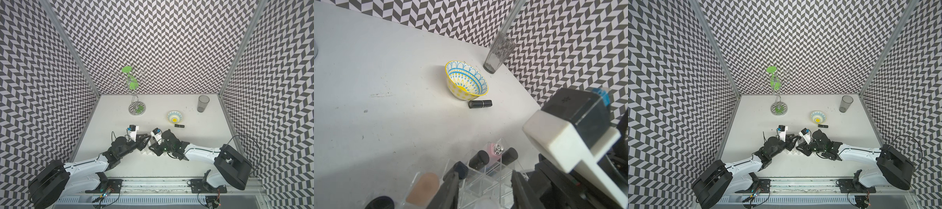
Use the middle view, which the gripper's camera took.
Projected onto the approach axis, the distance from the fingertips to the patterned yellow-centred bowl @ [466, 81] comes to three hundred fifteen millimetres.
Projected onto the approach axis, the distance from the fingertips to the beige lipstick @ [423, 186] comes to sixteen millimetres.
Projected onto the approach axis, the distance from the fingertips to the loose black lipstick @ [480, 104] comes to two hundred sixty millimetres.
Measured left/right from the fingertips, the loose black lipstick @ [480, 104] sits one millimetre to the right.
